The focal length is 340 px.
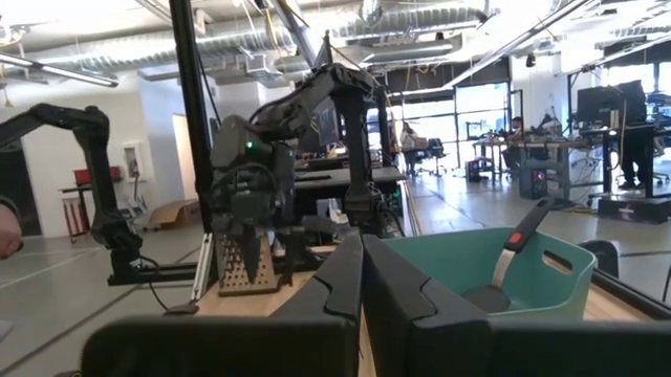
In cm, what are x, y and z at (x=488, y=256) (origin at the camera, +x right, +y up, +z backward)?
(24.6, -10.4, -53.7)

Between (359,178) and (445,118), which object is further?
(445,118)

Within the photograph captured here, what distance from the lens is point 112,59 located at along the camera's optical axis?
408.9 cm

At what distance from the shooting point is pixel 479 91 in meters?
5.050

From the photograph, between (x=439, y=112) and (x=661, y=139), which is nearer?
(x=661, y=139)

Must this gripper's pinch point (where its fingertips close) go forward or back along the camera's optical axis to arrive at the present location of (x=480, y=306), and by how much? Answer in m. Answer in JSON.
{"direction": "forward", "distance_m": 0.353}

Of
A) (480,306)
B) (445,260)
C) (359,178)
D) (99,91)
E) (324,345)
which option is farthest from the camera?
(99,91)

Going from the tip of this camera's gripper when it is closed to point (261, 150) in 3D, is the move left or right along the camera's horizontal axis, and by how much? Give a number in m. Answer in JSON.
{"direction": "left", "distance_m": 0.110}

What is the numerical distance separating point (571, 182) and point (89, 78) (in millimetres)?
6305

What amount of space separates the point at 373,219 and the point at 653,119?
427.1cm

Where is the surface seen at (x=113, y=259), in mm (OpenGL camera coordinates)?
(-526, -165, -811)

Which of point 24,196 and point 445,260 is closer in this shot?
point 445,260

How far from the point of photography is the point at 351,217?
0.758m

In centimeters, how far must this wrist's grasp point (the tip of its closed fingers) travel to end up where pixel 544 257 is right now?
48.2

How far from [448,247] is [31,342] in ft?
9.636

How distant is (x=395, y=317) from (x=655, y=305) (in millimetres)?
605

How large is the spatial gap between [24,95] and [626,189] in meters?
7.538

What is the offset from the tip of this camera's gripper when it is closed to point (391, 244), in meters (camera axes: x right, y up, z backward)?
(0.081, -0.065, -0.420)

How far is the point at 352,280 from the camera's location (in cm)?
7.3

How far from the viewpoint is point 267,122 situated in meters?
0.511

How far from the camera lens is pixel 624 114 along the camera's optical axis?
11.074ft

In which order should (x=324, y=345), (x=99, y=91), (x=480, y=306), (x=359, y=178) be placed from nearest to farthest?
(x=324, y=345), (x=480, y=306), (x=359, y=178), (x=99, y=91)

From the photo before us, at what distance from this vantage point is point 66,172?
4.966m

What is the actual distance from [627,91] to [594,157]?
2.673 ft

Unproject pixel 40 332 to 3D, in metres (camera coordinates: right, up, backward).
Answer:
(-2.060, -1.000, -2.378)

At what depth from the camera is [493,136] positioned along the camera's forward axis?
16.266 feet

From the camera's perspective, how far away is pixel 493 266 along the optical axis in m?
0.537
